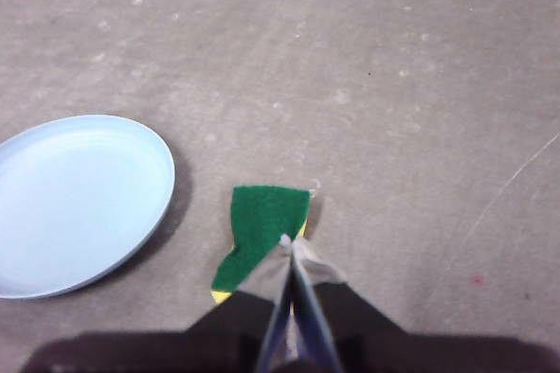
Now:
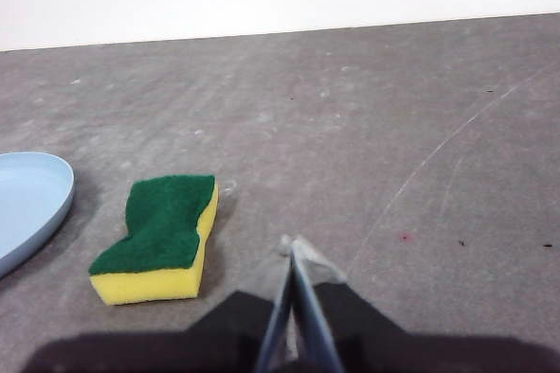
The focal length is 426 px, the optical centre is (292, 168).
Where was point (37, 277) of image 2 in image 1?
[152, 264]
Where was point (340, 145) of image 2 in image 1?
[420, 152]
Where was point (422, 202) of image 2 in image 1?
[495, 241]
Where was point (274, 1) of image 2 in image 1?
out of view
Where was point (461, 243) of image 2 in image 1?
[526, 296]
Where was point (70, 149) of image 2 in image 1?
[151, 105]
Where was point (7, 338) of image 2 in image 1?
[139, 326]
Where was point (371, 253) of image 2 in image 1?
[447, 292]
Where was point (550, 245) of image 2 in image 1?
out of view
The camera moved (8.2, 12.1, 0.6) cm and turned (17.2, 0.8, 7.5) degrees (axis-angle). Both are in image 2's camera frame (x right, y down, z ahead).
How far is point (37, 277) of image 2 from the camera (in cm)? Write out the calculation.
Match in image 1: (152, 264)
Lens distortion: small
Without the rotation = (152, 264) rotated by (-17.2, -0.8, -7.5) degrees = (151, 435)
Shift in y = 435 - 277 = 158 px
Pixels from centre = 435 - 168 = 267 px
Depth = (focal length * move down - pixels from centre * move ahead) / shift = (426 * 12.1 - 267 * 0.6) / 158 = (5154.6 - 160.2) / 158 = 4994.4 / 158 = 31.6 cm
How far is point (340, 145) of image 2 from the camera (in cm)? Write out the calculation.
Match in image 1: (420, 152)
Lens distortion: small
Without the rotation = (420, 152) rotated by (-17.2, -0.8, -7.5) degrees = (422, 265)
Shift in y = 265 - 145 = 120 px
Pixels from centre = 265 - 168 = 97 px
Depth = (focal length * move down - pixels from centre * move ahead) / shift = (426 * 12.1 - 97 * 0.6) / 120 = (5154.6 - 58.2) / 120 = 5096.4 / 120 = 42.5 cm
